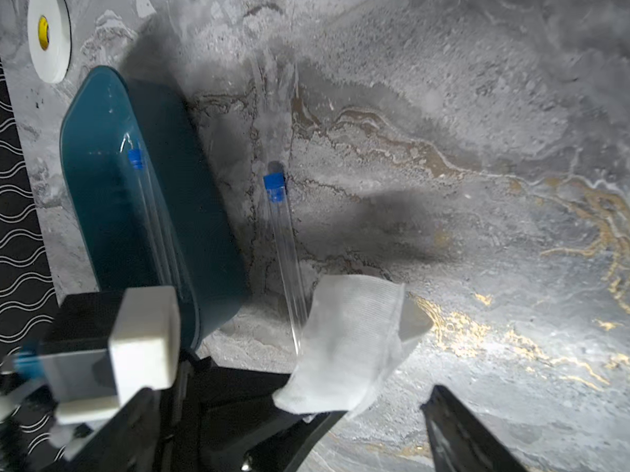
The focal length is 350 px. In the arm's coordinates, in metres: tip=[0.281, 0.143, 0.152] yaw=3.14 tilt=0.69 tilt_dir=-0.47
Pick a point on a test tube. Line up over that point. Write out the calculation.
Test tube: pixel (280, 218)
Spot straight below the gripper: (440, 266)
Error right in the image ≈ -0.125 m
Error up in the image ≈ 0.013 m
Image right, in the arm's axes = (cos(yaw), sin(yaw)) = (cos(3.14), sin(3.14)) = (-1.000, 0.002)
Image up, in the arm's axes = (-sin(yaw), cos(yaw)) = (-0.002, -1.000)
Move = error right × image right + error up × image up = -0.125 × (-1.000, 0.002) + 0.013 × (-0.002, -1.000) = (0.125, -0.013) m
Target = tip + move = (0.281, 0.143) + (0.125, -0.013) = (0.406, 0.130) m
Distance to move = √(0.125² + (-0.013)²) = 0.126 m
Already lined up (within 0.02 m)? 0.126 ≥ 0.02, so no
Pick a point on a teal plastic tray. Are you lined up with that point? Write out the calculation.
Teal plastic tray: pixel (149, 209)
Spot straight below the gripper: (440, 266)
Error right in the image ≈ -0.317 m
Error up in the image ≈ -0.001 m
Image right, in the arm's axes = (cos(yaw), sin(yaw)) = (cos(3.14), sin(3.14)) = (-1.000, 0.002)
Image up, in the arm's axes = (-sin(yaw), cos(yaw)) = (-0.002, -1.000)
Move = error right × image right + error up × image up = -0.317 × (-1.000, 0.002) + (-0.001) × (-0.002, -1.000) = (0.317, 0.000) m
Target = tip + move = (0.281, 0.143) + (0.317, 0.000) = (0.598, 0.143) m
Distance to move = √(0.317² + 0.000²) = 0.317 m
Lined up (within 0.02 m)? 0.317 ≥ 0.02, so no
